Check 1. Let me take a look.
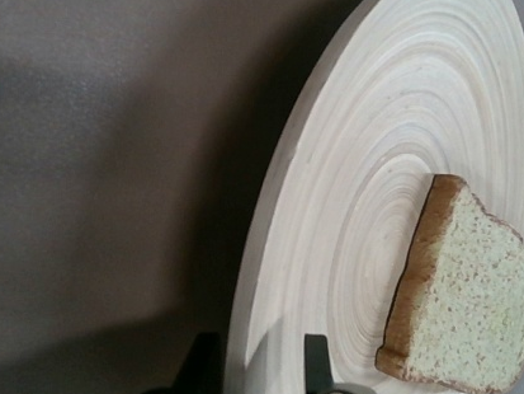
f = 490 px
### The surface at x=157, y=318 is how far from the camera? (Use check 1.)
Around 6.7 in.

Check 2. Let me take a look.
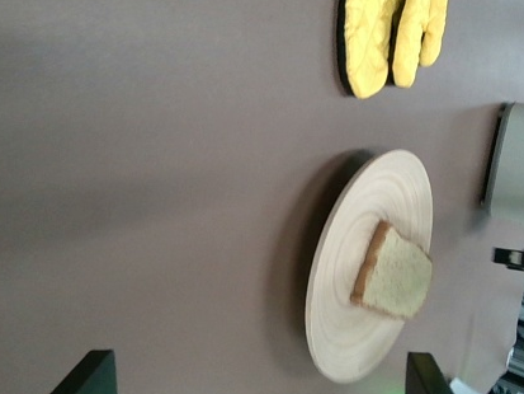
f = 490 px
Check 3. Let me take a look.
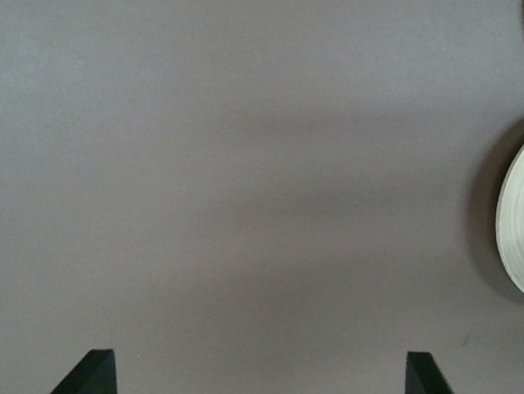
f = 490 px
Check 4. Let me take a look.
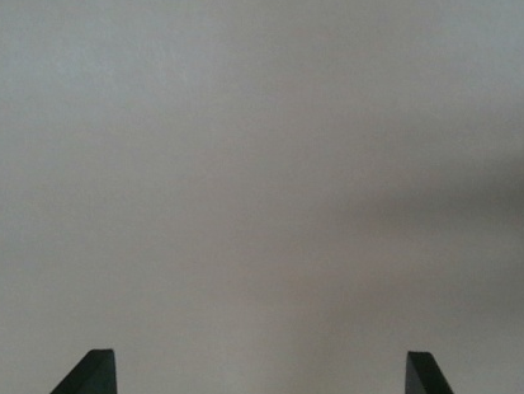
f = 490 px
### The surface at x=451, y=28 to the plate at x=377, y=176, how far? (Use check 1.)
Around 3.1 in.

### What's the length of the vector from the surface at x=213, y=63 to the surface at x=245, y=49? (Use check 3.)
Around 1.6 in.

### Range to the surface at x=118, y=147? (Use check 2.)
Around 14.1 in.

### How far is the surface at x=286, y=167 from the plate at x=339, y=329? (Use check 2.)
Around 9.9 in.

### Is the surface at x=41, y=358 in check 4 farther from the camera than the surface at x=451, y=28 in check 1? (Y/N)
Y.

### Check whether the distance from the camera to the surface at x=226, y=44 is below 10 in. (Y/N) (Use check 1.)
Y.

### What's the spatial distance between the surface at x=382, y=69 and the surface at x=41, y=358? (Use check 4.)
Around 24.2 in.

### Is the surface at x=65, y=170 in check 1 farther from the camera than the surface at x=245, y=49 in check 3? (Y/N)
N.

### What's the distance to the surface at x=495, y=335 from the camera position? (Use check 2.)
Around 55.4 in.

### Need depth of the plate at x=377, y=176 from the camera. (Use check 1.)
Around 9.3 in.

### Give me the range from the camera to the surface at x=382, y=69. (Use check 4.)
Around 23.8 in.

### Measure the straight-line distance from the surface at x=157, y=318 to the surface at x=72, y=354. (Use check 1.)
Around 1.2 in.

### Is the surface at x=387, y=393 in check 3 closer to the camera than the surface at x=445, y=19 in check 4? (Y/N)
N.

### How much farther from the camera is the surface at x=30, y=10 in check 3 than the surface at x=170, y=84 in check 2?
5.9 in.

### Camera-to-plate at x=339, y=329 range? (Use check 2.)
Around 25.0 in.

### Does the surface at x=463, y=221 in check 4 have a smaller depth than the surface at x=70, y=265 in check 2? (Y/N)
N.

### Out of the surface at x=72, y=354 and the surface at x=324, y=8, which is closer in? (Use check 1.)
The surface at x=72, y=354.

